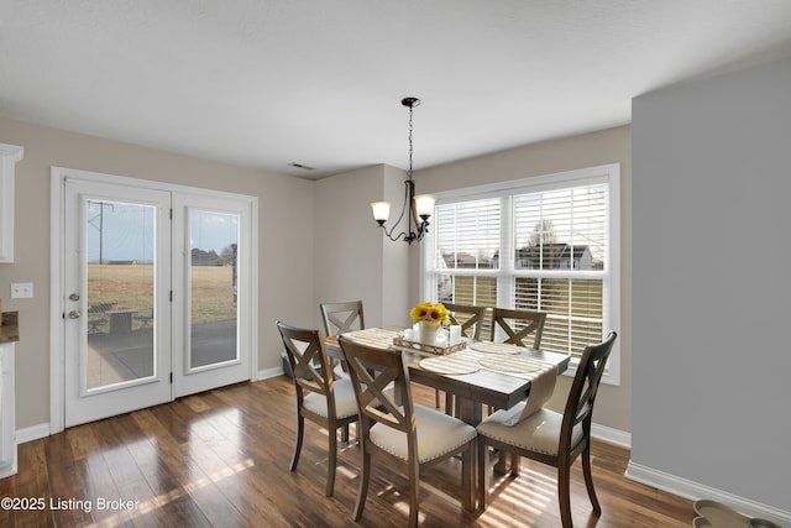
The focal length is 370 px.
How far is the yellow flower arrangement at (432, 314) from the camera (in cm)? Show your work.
Edges: (410, 312), (449, 316)
Real size: about 27.5 cm
Apparent size = sqrt((449 - 410)^2 + (316 - 312)^2) = 39 px
Distance from the camera = focal length * real size / apparent size = 370 * 27.5 / 39 = 260.9 cm
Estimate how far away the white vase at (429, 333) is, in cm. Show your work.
Edges: (428, 321), (428, 345)
Real size: about 16.8 cm
Apparent size = 345 - 321 = 24 px
Distance from the camera = focal length * real size / apparent size = 370 * 16.8 / 24 = 259.0 cm
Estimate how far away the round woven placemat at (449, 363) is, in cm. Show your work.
Edges: (420, 367), (477, 360)
Real size: about 35.0 cm
Apparent size = sqrt((477 - 420)^2 + (367 - 360)^2) = 57 px
Distance from the camera = focal length * real size / apparent size = 370 * 35.0 / 57 = 227.2 cm
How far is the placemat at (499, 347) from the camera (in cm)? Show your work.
Edges: (469, 345), (522, 351)
Real size: about 37.7 cm
Apparent size = sqrt((522 - 469)^2 + (351 - 345)^2) = 53 px
Distance from the camera = focal length * real size / apparent size = 370 * 37.7 / 53 = 263.2 cm
